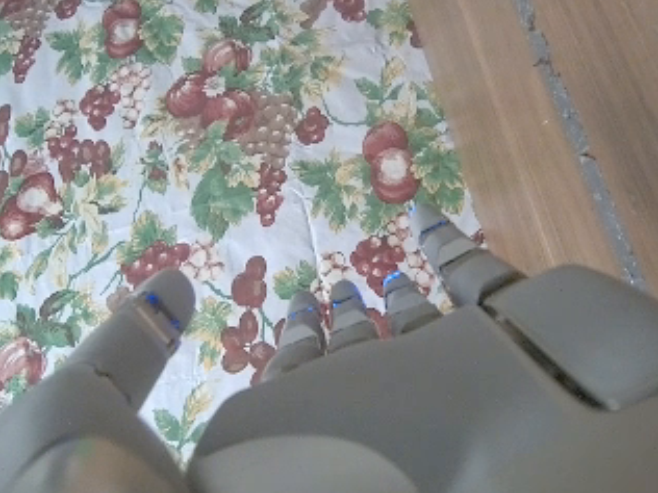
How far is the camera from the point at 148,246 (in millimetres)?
549

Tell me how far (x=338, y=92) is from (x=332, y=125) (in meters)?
0.042

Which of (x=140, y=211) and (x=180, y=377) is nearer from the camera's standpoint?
(x=180, y=377)

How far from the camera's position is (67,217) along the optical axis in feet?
1.880

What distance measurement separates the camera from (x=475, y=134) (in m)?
0.436

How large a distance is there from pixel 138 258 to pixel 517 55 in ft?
1.452

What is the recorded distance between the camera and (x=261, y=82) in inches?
23.05

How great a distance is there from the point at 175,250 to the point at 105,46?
0.988ft

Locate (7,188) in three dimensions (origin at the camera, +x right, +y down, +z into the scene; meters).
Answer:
(-0.409, -0.070, 0.597)

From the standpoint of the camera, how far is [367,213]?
0.525m

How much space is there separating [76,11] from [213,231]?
389 millimetres

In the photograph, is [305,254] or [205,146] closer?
[305,254]

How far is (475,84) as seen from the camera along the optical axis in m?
0.400

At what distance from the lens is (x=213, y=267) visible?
0.532 m

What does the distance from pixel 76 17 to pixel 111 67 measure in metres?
0.107

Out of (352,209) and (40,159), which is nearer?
(352,209)

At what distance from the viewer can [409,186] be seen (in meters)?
0.527

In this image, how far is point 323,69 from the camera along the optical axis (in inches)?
22.71

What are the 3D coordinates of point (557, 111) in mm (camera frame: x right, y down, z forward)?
(134, -74, 269)

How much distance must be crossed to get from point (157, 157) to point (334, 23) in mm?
273

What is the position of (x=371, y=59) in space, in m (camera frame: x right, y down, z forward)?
(0.054, -0.216, 0.572)

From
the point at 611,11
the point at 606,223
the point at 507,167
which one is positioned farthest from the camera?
the point at 507,167

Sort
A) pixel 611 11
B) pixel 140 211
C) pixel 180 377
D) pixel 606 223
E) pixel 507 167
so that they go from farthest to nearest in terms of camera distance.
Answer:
pixel 140 211 > pixel 180 377 > pixel 507 167 > pixel 606 223 > pixel 611 11
